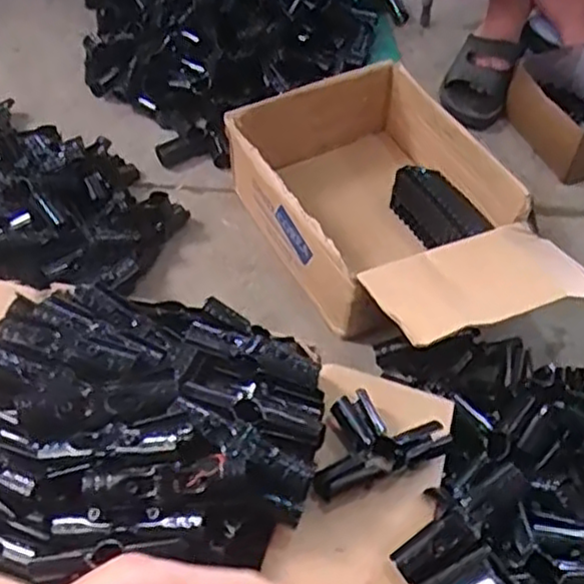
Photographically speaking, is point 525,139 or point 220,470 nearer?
point 220,470

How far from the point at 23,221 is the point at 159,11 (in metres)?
0.479

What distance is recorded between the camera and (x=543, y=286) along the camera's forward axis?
757mm

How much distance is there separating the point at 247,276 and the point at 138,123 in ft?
1.135

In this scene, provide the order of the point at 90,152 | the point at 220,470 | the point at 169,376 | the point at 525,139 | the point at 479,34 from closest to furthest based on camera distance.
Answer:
the point at 220,470
the point at 169,376
the point at 90,152
the point at 525,139
the point at 479,34

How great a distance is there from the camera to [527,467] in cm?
74.5

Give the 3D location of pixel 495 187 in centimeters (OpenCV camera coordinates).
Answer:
(26.9, -13.8, 95.2)

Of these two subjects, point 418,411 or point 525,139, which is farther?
point 525,139

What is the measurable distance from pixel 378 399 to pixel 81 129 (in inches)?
28.42

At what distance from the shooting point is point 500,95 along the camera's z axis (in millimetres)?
1188

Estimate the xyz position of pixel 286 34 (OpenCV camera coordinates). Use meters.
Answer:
(-0.008, -0.429, 1.207)

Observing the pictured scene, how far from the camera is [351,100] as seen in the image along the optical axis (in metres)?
1.067

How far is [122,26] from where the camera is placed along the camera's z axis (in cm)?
120.9

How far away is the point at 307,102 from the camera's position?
1.030m

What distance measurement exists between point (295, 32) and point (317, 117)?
24.4 cm

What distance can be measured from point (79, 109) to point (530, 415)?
2.812ft

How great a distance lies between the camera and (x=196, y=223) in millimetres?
1030

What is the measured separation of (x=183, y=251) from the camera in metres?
1.011

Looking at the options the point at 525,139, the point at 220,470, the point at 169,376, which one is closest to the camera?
the point at 220,470

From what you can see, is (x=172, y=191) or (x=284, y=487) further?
(x=172, y=191)

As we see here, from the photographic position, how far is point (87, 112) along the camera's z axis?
1.193 m

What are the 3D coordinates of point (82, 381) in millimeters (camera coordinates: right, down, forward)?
(-182, 77, 635)

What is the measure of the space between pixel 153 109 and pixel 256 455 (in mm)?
731
